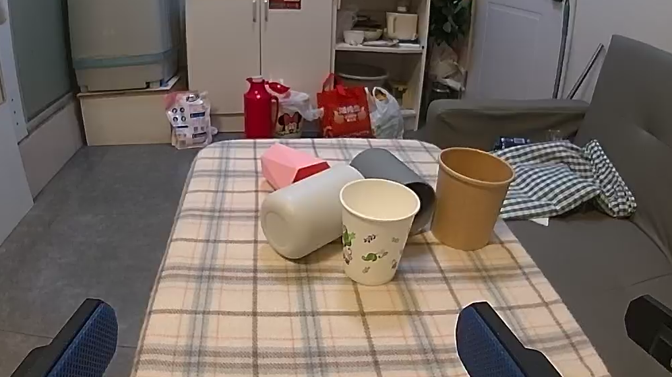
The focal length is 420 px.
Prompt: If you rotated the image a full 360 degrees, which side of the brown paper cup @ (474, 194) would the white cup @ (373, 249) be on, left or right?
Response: Left.

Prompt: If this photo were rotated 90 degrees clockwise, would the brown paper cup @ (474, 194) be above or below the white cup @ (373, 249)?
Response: Below.

